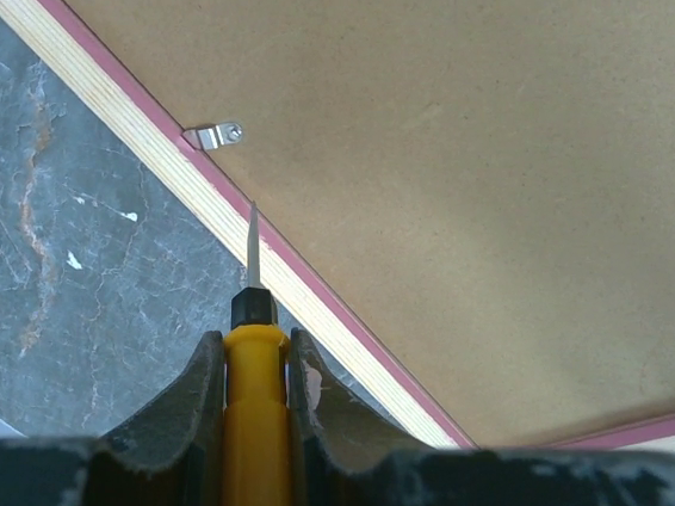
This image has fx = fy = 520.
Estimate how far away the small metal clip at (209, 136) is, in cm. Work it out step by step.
Real size ≈ 2.2 cm
Edge pixels: (187, 141), (242, 131)
Size in the image = √((242 - 187)² + (141 - 131)²) = 56 px
Depth = focal length × real size / size in the image = 520 × 2.2 / 56 = 20.4 cm
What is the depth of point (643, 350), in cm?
20.1
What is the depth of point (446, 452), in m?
0.03
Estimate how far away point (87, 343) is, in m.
0.29
